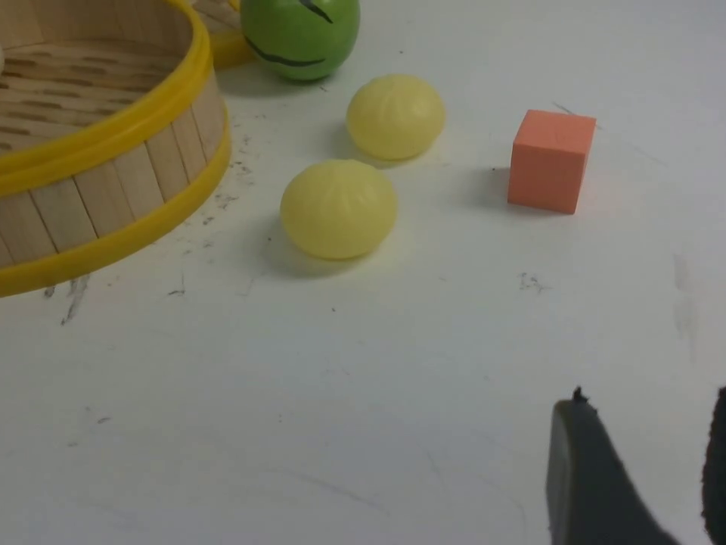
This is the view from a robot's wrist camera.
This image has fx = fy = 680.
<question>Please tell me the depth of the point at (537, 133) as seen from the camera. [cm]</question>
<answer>33.0 cm.</answer>
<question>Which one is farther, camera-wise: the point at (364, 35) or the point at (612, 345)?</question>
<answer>The point at (364, 35).</answer>
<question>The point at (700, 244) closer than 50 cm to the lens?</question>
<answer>Yep.</answer>
